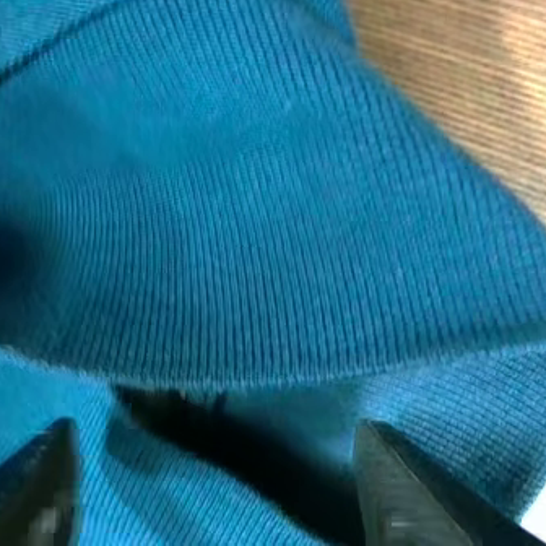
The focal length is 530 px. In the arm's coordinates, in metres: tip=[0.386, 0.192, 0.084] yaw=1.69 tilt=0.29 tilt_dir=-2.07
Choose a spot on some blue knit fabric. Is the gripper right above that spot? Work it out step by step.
Blue knit fabric: pixel (90, 182)
Where the gripper would land: (265, 359)
Error right in the picture ≈ -0.067 m
Error up in the picture ≈ 0.035 m
Picture right, in the arm's axes = (cos(yaw), sin(yaw)) = (cos(1.69), sin(1.69)) = (-0.119, 0.993)
Picture up, in the arm's axes = (-sin(yaw), cos(yaw)) = (-0.993, -0.119)
Move = error right × picture right + error up × picture up = -0.067 × (-0.119, 0.993) + 0.035 × (-0.993, -0.119) = (-0.027, -0.071) m
Goal = tip + move = (0.386, 0.192) + (-0.027, -0.071) = (0.359, 0.121) m
Distance to move = √((-0.027)² + (-0.071)²) = 0.076 m
Lined up (within 0.02 m)? 0.076 ≥ 0.02, so no
